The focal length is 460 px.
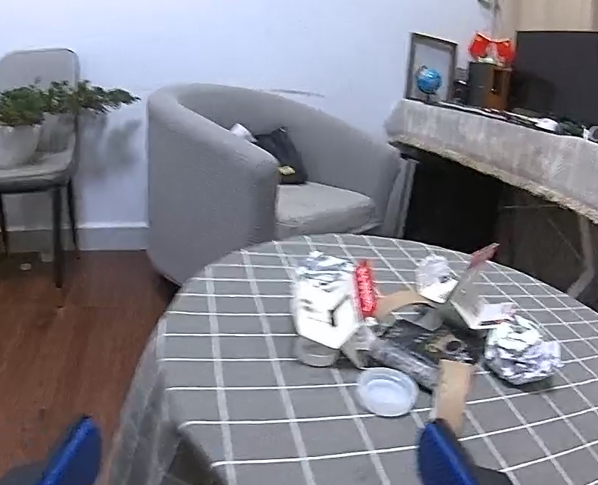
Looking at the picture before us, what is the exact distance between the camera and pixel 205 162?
3.586 ft

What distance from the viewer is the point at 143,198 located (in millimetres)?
1739

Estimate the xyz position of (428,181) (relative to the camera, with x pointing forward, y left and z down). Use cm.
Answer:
(174.6, -51.3, -24.9)

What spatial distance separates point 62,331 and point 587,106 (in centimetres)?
189.6

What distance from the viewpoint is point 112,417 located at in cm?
89.2

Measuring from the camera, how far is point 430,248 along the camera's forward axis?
59.1 cm

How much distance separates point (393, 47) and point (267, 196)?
1.135 metres

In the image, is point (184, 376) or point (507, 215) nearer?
point (184, 376)

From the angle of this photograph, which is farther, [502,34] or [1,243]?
[502,34]

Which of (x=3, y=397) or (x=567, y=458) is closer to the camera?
(x=567, y=458)

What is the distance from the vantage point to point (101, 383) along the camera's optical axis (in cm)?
99.4

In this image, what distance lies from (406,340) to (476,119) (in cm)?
127.9

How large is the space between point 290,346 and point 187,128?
0.911 metres

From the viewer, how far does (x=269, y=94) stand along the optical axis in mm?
1638

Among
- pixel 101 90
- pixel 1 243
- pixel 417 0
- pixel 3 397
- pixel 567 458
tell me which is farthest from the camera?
pixel 417 0

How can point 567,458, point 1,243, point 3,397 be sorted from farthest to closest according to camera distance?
1. point 1,243
2. point 3,397
3. point 567,458

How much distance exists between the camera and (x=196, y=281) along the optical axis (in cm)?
41.8

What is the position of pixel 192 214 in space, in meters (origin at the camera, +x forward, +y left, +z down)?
(1.186, 0.281, -0.078)

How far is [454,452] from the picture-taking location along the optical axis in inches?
3.55

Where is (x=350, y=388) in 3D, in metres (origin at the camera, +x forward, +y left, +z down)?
(0.295, -0.036, 0.097)

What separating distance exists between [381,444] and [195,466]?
11.1cm

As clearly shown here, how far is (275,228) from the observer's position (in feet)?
3.685

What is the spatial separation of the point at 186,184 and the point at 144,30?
2.559 feet
